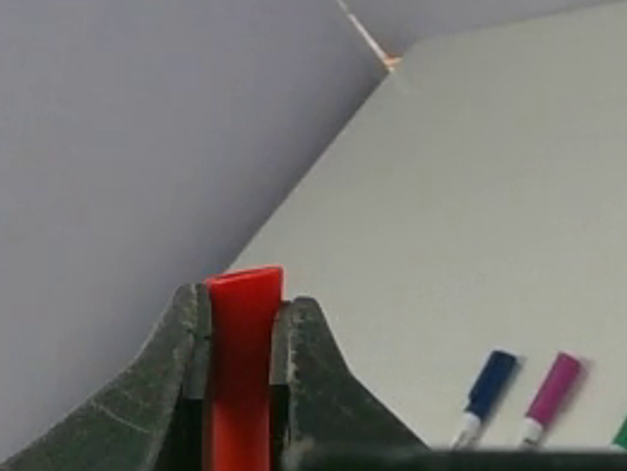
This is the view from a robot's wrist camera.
Estimate how far from the lens the spot at <198, 448> is. Measure in millimeters. -> 85 mm
What's the range from the camera to the spot at <479, 361>, in millimeters? -> 531 mm
Is the spot at <205, 248> more in the foreground than the spot at <407, 265>? -> no
Say the depth of the spot at <104, 299>. Measure in millimeters. -> 814 mm
